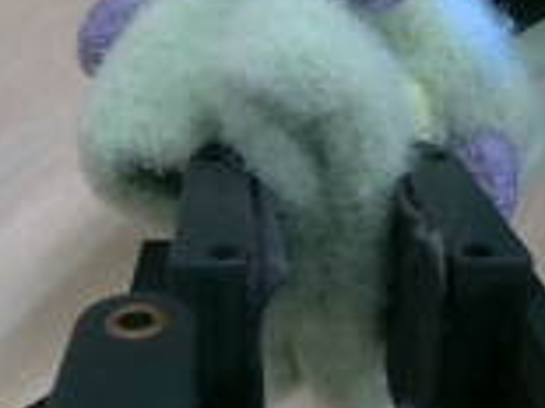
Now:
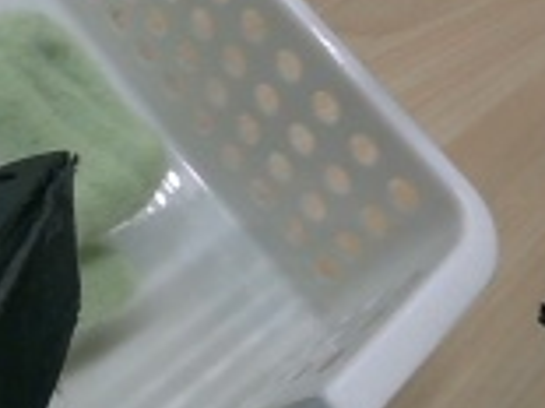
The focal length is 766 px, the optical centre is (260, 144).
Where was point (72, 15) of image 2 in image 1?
out of view
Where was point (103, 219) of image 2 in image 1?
out of view
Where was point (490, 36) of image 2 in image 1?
out of view
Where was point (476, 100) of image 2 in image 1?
out of view
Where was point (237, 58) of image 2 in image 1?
out of view
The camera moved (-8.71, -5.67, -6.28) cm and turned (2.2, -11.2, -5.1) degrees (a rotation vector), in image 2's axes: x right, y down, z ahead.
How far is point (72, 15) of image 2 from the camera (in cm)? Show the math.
Match in image 1: out of view, so can't triangulate
Depth by eye: about 27.2 cm
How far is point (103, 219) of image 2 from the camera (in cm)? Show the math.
Match in image 1: out of view, so can't triangulate
Depth by eye: about 19.6 cm
